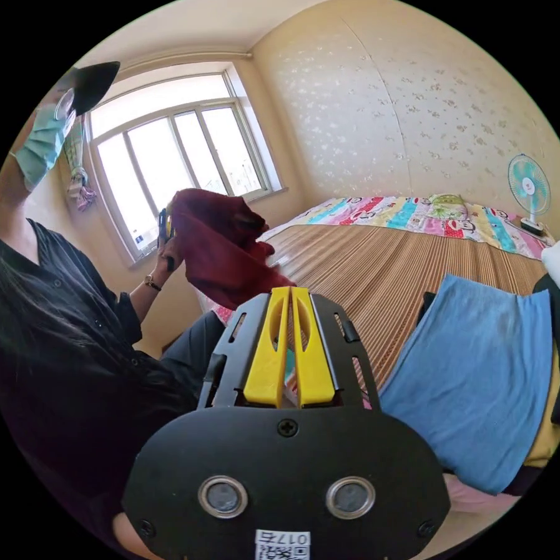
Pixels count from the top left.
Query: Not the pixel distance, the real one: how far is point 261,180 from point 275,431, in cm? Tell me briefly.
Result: From point 261,180 to point 275,431 it is 249 cm.
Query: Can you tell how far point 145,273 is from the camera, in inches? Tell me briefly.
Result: Looking through the camera, point 145,273 is about 55 in away.
